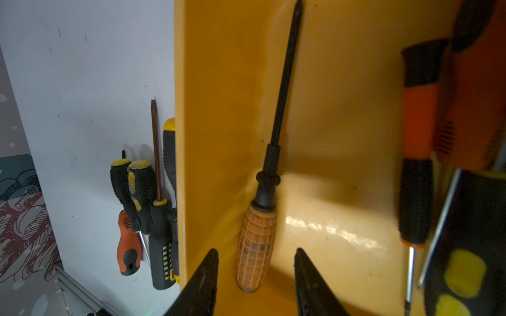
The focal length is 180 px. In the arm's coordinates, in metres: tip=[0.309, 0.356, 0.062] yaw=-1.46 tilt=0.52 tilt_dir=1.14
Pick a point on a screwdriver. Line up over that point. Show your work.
Screwdriver: pixel (257, 246)
Going straight down, the gripper lands at: (271, 230)
Offset right in the image ≈ -0.007 m
Offset up in the image ≈ -0.010 m
Image right, in the arm's axes = (cos(yaw), sin(yaw)) = (cos(-1.46), sin(-1.46)) = (0.111, -0.994)
Image up, in the arm's axes = (-sin(yaw), cos(yaw)) = (0.994, 0.111)
Move = offset right × image right + offset up × image up = -0.007 × (0.111, -0.994) + (-0.010) × (0.994, 0.111) = (-0.011, 0.006) m
New position = tip + move = (0.309, 0.356) + (-0.011, 0.006) = (0.298, 0.362) m
Length of the move = √((-0.011)² + 0.006²) = 0.013 m
Already lined up (within 0.02 m)? 0.013 < 0.02, so yes
